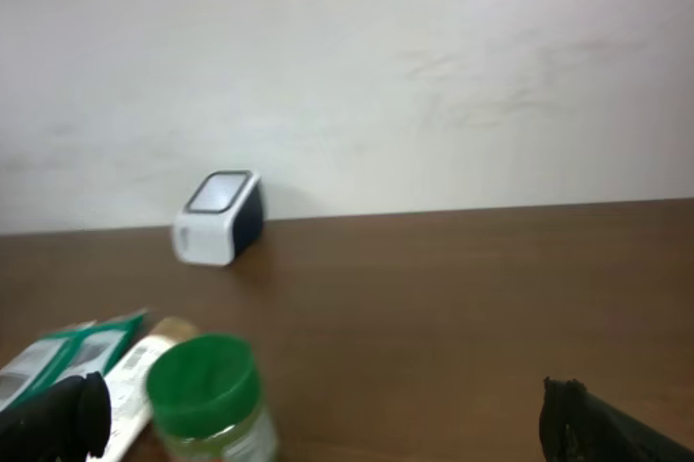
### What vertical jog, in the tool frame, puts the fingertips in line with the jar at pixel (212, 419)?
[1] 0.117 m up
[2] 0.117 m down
[2]

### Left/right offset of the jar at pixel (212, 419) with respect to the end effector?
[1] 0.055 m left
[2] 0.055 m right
[1]

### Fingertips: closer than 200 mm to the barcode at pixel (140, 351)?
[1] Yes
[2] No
[2]

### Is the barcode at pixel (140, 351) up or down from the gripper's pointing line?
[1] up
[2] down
[2]

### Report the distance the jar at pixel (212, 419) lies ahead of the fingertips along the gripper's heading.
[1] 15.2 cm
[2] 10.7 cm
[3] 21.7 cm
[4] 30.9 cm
[2]

